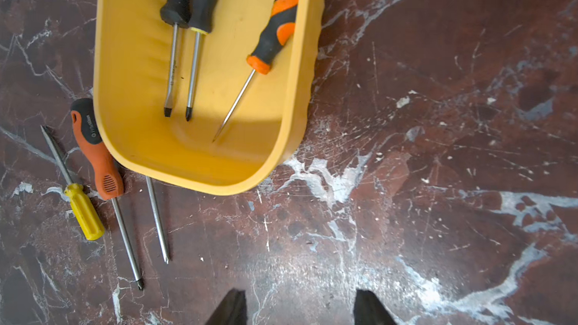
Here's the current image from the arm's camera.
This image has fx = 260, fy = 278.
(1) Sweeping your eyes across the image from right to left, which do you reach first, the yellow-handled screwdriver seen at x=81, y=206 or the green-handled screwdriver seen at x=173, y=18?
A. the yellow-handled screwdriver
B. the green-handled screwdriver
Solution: B
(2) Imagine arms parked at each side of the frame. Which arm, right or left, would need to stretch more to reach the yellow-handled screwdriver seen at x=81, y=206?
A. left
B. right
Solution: B
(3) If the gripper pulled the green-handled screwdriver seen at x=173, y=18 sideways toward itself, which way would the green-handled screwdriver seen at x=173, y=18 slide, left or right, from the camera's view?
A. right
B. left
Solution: A
